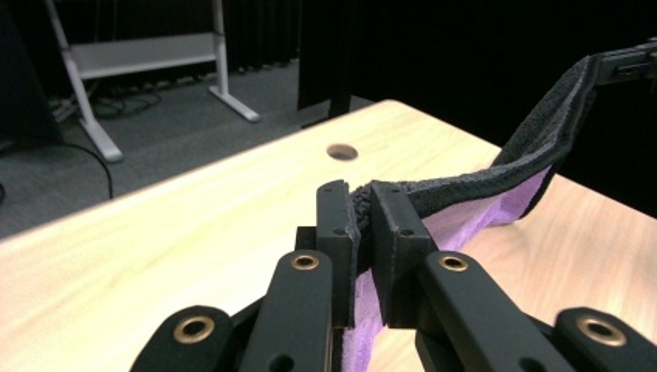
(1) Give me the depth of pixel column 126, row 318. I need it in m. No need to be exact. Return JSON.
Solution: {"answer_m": 0.3}
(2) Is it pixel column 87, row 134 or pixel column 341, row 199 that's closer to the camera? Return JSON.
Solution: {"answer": "pixel column 341, row 199"}
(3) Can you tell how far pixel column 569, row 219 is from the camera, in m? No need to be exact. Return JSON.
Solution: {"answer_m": 0.5}
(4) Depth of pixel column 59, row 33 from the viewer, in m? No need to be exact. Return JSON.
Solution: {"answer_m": 1.5}
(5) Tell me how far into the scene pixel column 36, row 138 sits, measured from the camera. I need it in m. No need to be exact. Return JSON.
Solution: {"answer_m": 1.4}
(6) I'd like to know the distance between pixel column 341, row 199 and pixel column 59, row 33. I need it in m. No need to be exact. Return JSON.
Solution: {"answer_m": 1.9}
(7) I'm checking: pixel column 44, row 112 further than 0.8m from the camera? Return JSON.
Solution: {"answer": true}
